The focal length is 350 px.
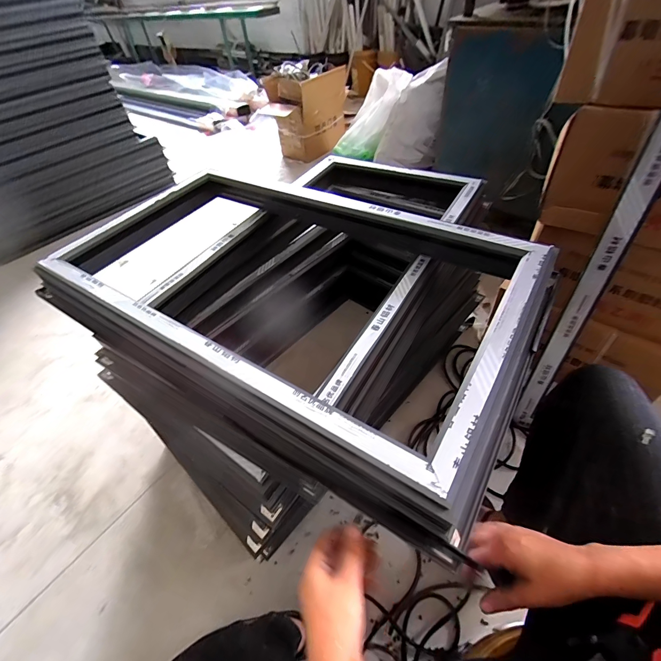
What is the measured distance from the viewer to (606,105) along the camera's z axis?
677 mm

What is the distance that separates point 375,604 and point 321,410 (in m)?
0.632

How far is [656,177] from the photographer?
0.581 m

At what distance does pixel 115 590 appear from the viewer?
866 millimetres

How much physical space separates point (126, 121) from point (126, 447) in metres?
1.957

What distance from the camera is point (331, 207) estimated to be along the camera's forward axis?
758 millimetres

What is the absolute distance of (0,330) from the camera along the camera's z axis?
1522 millimetres

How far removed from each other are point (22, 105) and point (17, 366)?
4.590 feet

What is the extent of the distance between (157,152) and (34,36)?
0.699m

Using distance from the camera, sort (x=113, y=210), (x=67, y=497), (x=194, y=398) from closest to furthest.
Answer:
1. (x=194, y=398)
2. (x=67, y=497)
3. (x=113, y=210)

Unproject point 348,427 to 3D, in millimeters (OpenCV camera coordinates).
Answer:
(21, 113, 402)

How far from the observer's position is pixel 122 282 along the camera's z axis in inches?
66.89

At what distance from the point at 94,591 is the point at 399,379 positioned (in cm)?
96.6

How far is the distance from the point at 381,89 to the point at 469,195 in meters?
1.231

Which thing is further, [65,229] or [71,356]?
[65,229]

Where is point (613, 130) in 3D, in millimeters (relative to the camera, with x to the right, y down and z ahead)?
(565, -399, 694)

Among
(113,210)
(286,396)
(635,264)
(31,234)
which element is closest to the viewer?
(286,396)

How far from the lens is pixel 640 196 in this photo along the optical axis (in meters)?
0.607

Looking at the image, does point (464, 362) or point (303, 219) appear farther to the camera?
point (464, 362)

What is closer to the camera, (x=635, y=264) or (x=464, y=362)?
(x=635, y=264)

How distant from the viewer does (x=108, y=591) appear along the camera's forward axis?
0.866m

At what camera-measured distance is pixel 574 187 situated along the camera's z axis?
76.1cm

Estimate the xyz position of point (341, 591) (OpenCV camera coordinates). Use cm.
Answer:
(1.0, 24.0, 32.0)
